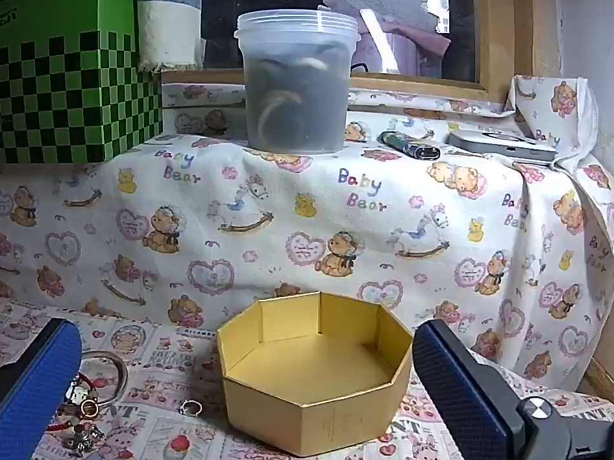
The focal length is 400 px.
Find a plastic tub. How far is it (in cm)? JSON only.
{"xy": [296, 51], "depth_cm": 25.9}
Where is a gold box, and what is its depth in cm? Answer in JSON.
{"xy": [314, 368], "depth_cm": 25.7}
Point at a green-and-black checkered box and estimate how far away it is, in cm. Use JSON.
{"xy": [37, 78], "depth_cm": 24.5}
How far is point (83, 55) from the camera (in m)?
0.237
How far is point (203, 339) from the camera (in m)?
0.294
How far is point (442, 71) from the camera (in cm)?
44.6
